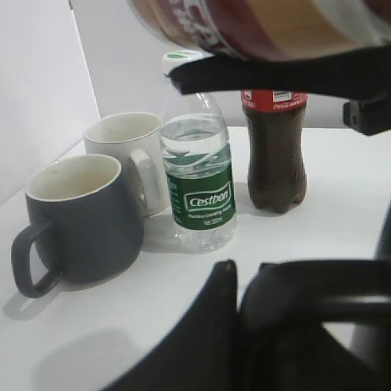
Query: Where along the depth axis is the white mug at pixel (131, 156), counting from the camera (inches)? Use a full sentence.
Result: The white mug at pixel (131, 156) is at a depth of 15.9 in.
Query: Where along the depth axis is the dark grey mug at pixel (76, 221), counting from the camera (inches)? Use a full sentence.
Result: The dark grey mug at pixel (76, 221) is at a depth of 12.9 in.
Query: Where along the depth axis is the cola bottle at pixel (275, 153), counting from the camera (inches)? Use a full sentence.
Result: The cola bottle at pixel (275, 153) is at a depth of 15.8 in.
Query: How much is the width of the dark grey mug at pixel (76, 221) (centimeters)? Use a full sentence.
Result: The dark grey mug at pixel (76, 221) measures 10.0 cm across.
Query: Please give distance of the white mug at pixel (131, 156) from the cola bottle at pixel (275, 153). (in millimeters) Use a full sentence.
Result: Taking depth into account, the white mug at pixel (131, 156) and the cola bottle at pixel (275, 153) are 139 mm apart.
